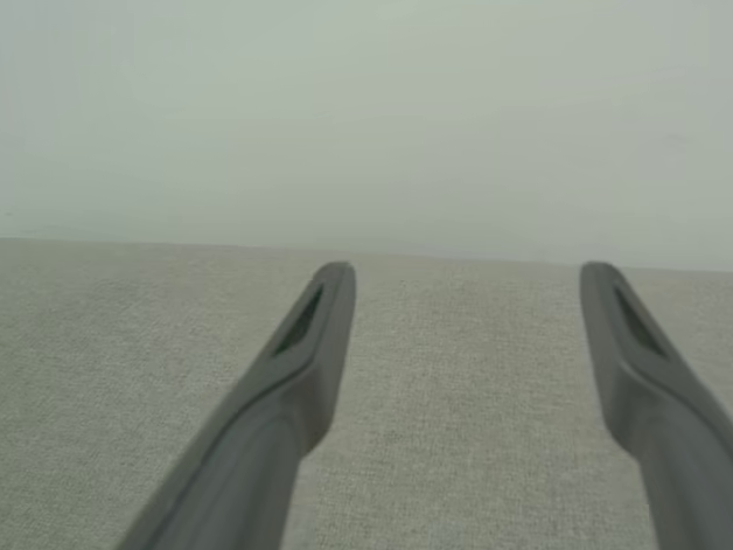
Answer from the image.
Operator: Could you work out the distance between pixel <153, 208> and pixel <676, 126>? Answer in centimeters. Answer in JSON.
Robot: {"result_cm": 68.6}
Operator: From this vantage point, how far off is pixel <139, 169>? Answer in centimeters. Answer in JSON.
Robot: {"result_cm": 80.8}
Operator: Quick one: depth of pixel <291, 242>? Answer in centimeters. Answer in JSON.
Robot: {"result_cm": 79.9}
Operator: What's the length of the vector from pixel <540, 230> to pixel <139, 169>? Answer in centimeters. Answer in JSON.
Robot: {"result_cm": 53.8}
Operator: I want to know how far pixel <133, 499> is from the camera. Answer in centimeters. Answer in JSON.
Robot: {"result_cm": 32.2}
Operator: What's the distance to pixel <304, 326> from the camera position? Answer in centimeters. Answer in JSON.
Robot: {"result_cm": 9.7}
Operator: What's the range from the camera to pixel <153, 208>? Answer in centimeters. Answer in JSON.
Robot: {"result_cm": 83.5}
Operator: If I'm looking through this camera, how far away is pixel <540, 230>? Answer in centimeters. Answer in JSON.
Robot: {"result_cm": 69.1}
